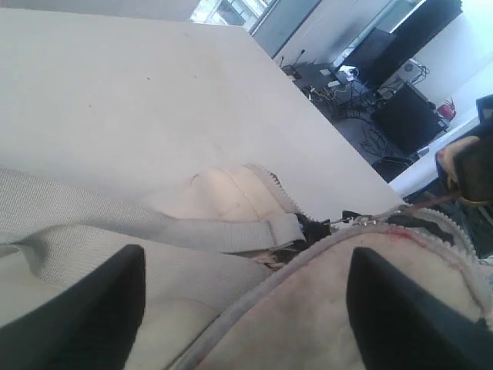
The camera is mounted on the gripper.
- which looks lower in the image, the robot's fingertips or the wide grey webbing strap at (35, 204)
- The robot's fingertips.
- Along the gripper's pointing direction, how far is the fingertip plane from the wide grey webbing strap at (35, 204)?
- Roughly 11.4 cm.
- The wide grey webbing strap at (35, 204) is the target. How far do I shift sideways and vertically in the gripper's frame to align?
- Left by 13.3 cm; down by 3.3 cm.
